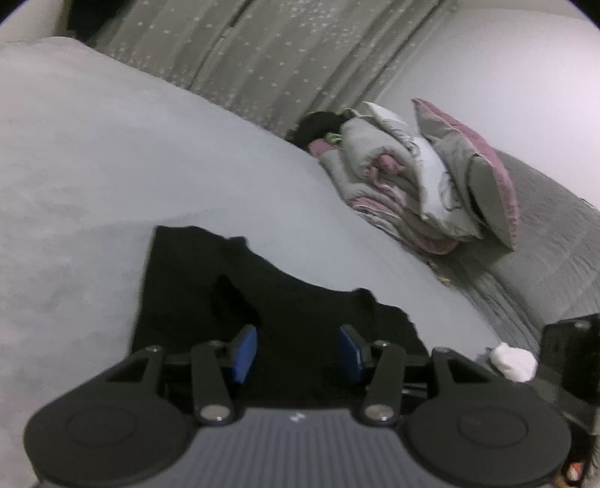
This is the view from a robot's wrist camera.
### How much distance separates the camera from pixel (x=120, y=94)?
0.397 m

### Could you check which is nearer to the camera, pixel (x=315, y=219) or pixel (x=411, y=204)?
pixel (x=315, y=219)

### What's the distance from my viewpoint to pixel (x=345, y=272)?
0.362 m

